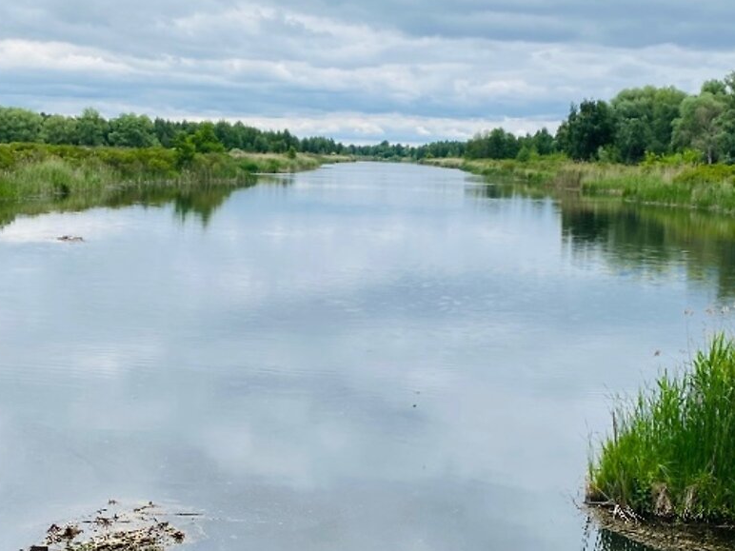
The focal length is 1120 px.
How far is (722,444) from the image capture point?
1070 cm

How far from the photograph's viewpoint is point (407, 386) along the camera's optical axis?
1643 centimetres

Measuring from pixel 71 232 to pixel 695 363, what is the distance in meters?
29.4

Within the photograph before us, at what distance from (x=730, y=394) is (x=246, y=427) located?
595 centimetres

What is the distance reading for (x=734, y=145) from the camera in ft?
243

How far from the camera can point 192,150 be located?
77.4 meters

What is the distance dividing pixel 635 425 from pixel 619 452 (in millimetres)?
322

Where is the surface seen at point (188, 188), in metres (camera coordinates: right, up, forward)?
(-11.37, 5.50, 71.31)

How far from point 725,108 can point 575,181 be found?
1136cm

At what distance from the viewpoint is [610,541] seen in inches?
416

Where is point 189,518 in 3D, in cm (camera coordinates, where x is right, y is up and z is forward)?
(-170, -233, 1065)

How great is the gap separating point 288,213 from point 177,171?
88.0ft

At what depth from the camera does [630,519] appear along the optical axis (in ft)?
35.8

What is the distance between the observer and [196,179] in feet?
256

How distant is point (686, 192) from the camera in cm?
5771

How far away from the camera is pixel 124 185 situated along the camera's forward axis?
6695 centimetres

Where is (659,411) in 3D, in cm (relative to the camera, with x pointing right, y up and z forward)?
(287, -134, 1105)
